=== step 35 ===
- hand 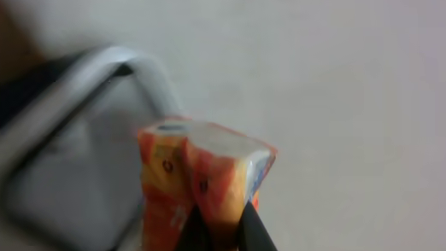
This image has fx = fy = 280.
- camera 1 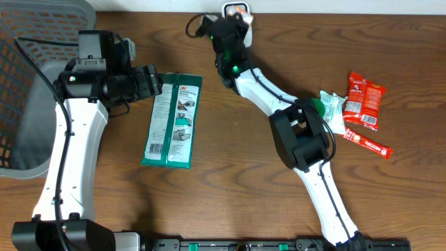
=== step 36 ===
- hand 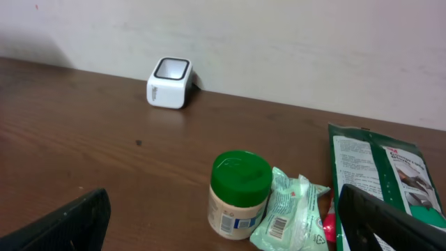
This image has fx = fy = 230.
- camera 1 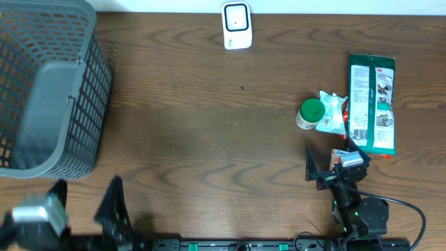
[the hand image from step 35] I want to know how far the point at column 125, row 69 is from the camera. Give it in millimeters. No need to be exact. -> 129
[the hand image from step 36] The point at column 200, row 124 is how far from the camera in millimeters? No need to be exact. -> 479
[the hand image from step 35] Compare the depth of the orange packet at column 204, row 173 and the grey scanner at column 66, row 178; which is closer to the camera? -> orange packet
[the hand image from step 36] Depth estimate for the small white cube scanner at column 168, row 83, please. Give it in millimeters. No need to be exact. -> 503
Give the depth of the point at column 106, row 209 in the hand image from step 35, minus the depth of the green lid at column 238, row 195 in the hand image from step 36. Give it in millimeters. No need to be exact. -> -91
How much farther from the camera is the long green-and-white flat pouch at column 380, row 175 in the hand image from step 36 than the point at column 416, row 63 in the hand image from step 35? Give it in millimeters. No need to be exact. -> 129
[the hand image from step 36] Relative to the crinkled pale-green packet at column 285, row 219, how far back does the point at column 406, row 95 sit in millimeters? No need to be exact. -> 268
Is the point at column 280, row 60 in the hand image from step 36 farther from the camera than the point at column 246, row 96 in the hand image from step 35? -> Yes.
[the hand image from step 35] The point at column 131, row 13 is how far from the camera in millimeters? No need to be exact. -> 166
